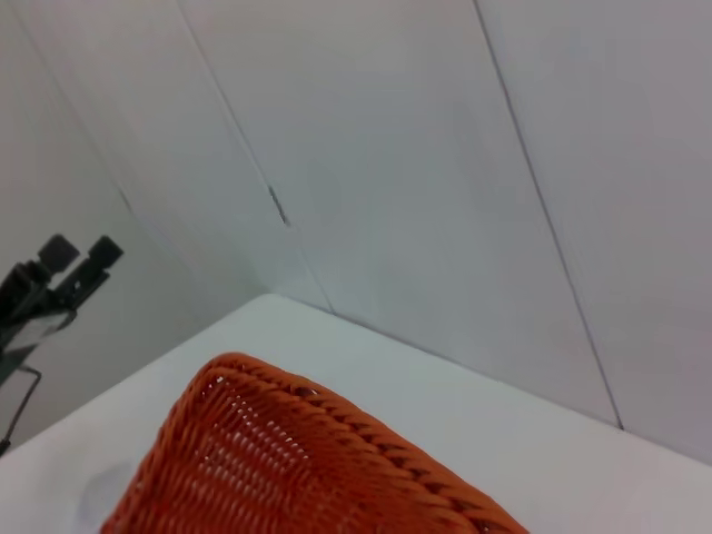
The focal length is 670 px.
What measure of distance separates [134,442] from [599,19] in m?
0.583

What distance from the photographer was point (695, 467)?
0.377m

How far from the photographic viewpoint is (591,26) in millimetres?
285

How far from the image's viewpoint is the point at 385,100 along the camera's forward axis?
1.426ft

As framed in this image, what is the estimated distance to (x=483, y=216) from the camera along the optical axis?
417 mm

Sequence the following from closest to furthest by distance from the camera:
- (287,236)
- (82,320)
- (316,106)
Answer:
(316,106) < (287,236) < (82,320)

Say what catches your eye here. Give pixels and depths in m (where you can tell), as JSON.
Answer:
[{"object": "table", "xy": [534, 446], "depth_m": 0.443}, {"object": "basket", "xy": [302, 468]}]

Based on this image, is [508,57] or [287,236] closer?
[508,57]

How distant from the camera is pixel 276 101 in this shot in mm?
568

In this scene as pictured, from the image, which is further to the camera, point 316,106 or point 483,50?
point 316,106

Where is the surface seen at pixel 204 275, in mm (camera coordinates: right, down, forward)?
(-281, 12, 1190)

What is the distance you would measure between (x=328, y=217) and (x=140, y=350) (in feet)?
3.097

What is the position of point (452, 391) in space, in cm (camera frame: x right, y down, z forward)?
(7.0, 9.7, 53.4)

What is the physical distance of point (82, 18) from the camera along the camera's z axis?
909 mm

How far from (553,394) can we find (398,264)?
0.160 meters

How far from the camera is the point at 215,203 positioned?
2.911 ft

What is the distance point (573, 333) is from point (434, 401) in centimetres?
15.5

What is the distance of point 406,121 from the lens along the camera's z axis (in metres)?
0.428
